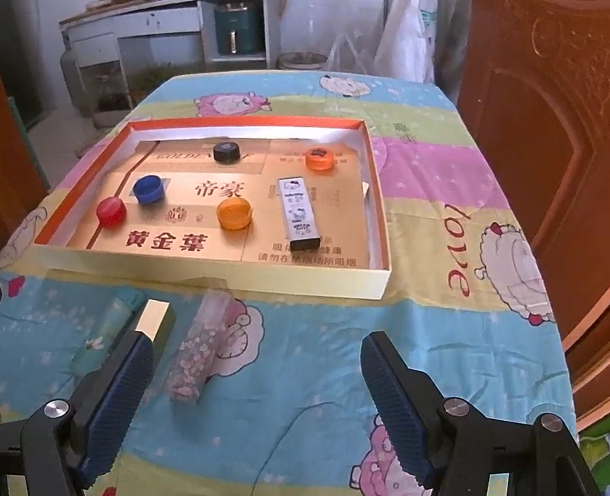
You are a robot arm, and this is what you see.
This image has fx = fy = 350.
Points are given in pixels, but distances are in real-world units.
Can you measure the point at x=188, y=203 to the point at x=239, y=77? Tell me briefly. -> Somewhere around 0.394 m.
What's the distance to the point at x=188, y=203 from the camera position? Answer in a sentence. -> It's about 0.321 m away.
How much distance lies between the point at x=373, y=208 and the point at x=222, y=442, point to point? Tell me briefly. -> 0.224 m
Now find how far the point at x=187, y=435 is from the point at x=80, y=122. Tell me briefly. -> Approximately 2.473 m.
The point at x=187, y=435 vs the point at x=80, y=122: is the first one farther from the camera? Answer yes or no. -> no
